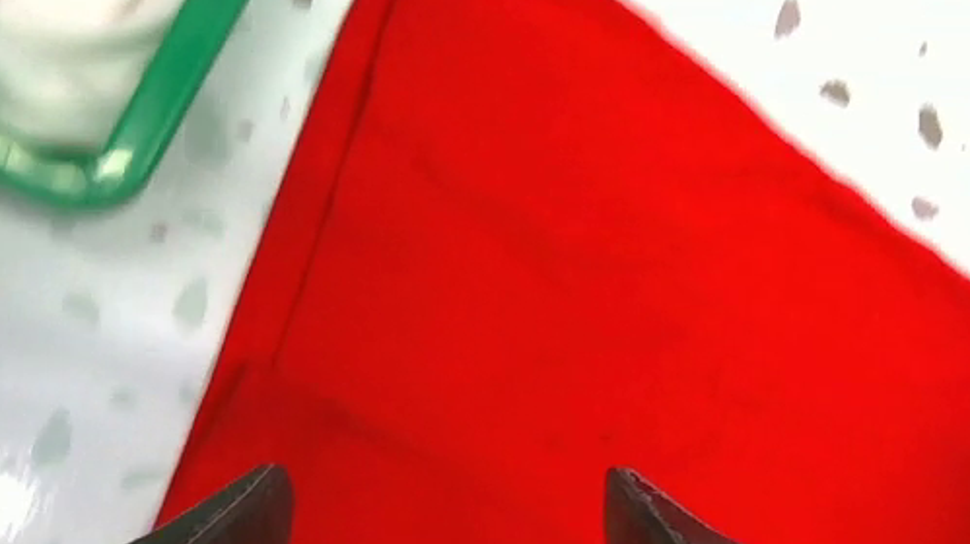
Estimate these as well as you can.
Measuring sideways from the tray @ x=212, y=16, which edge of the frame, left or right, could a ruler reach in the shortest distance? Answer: left
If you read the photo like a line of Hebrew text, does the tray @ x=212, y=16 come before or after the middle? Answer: after
